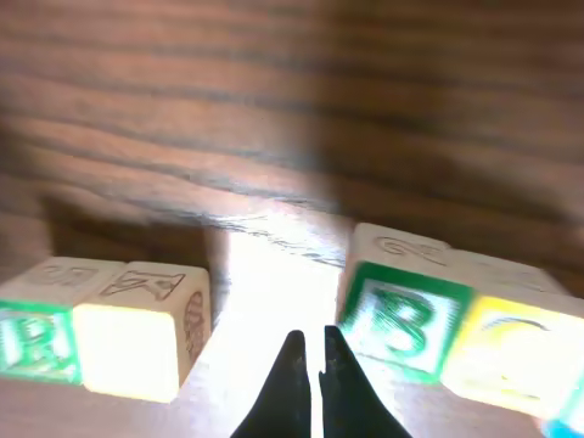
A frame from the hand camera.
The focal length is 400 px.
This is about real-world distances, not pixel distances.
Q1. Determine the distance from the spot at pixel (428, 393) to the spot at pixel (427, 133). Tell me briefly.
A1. Approximately 93 mm.

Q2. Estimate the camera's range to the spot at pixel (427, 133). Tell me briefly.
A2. 114 mm from the camera.

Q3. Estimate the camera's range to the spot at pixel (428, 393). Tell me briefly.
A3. Roughly 141 mm.

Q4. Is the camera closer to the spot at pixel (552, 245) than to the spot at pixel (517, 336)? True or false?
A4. false

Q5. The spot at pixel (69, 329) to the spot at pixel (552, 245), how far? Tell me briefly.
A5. That's roughly 148 mm.

